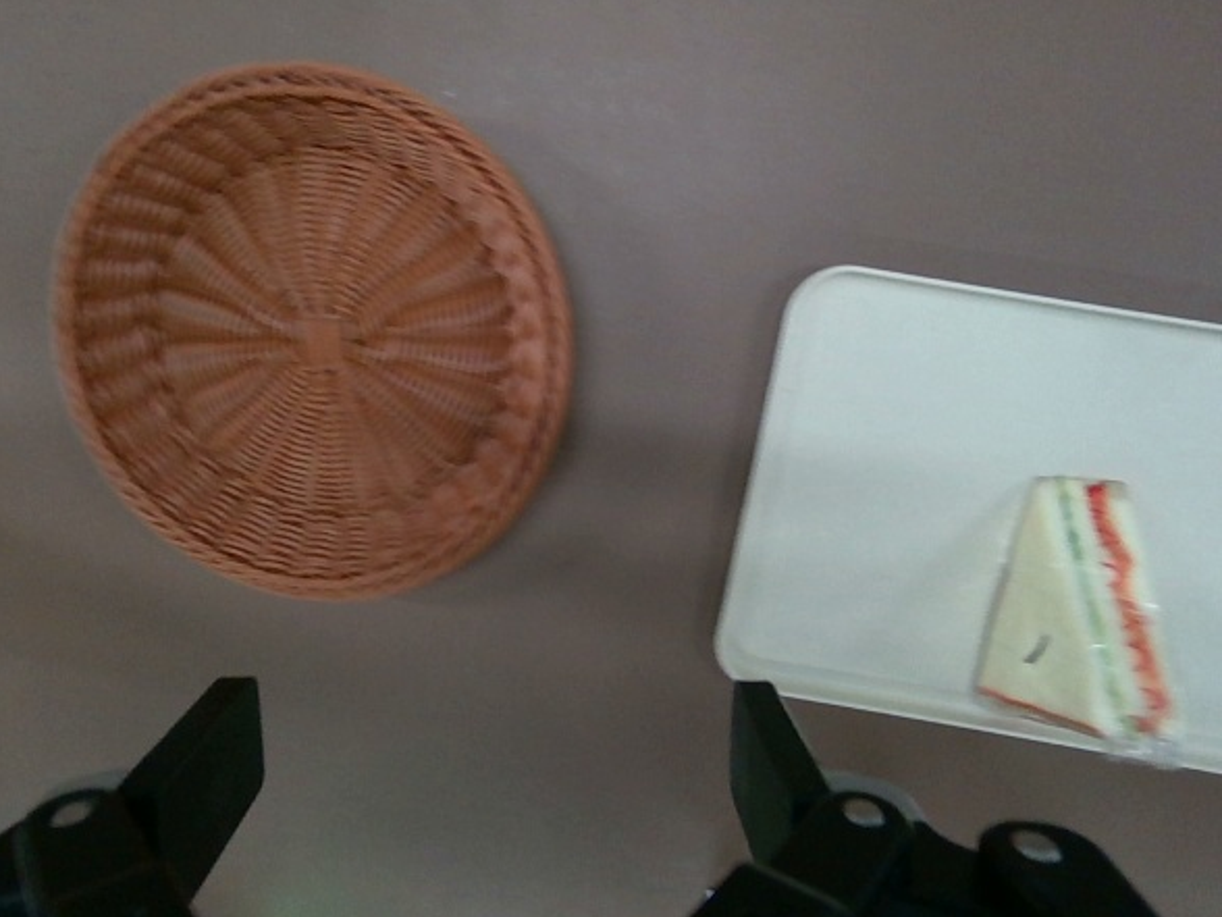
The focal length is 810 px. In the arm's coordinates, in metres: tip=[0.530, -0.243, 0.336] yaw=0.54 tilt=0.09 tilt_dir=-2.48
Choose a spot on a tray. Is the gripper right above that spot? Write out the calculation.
Tray: at (890, 443)
Spot straight below the gripper: (589, 420)
Gap right in the image ≈ 0.178 m
Gap up in the image ≈ -0.014 m
Image right, in the arm's axes = (cos(yaw), sin(yaw)) = (cos(0.54), sin(0.54)) = (0.858, 0.514)
Image up, in the arm's axes = (-sin(yaw), cos(yaw)) = (-0.514, 0.858)
Move = gap right * image right + gap up * image up = 0.178 * (0.858, 0.514) + (-0.014) * (-0.514, 0.858) = (0.160, 0.079) m
Goal = tip + move = (0.530, -0.243) + (0.160, 0.079) = (0.690, -0.164) m
Distance to move = sqrt(0.160^2 + 0.079^2) = 0.178 m
Lined up (within 0.02 m)? 0.178 >= 0.02, so no
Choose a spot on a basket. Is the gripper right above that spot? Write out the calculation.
Basket: at (316, 329)
Spot straight below the gripper: (589, 420)
Gap right in the image ≈ -0.162 m
Gap up in the image ≈ 0.057 m
Image right, in the arm's axes = (cos(yaw), sin(yaw)) = (cos(0.54), sin(0.54)) = (0.858, 0.514)
Image up, in the arm's axes = (-sin(yaw), cos(yaw)) = (-0.514, 0.858)
Move = gap right * image right + gap up * image up = -0.162 * (0.858, 0.514) + 0.057 * (-0.514, 0.858) = (-0.168, -0.034) m
Goal = tip + move = (0.530, -0.243) + (-0.168, -0.034) = (0.362, -0.277) m
Distance to move = sqrt((-0.168)^2 + (-0.034)^2) = 0.171 m
Lined up (within 0.02 m)? 0.171 >= 0.02, so no
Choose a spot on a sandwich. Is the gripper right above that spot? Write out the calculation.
Sandwich: at (1075, 608)
Spot straight below the gripper: (589, 420)
Gap right in the image ≈ 0.275 m
Gap up in the image ≈ -0.101 m
Image right, in the arm's axes = (cos(yaw), sin(yaw)) = (cos(0.54), sin(0.54)) = (0.858, 0.514)
Image up, in the arm's axes = (-sin(yaw), cos(yaw)) = (-0.514, 0.858)
Move = gap right * image right + gap up * image up = 0.275 * (0.858, 0.514) + (-0.101) * (-0.514, 0.858) = (0.288, 0.055) m
Goal = tip + move = (0.530, -0.243) + (0.288, 0.055) = (0.818, -0.188) m
Distance to move = sqrt(0.288^2 + 0.055^2) = 0.293 m
Lined up (within 0.02 m)? 0.293 >= 0.02, so no
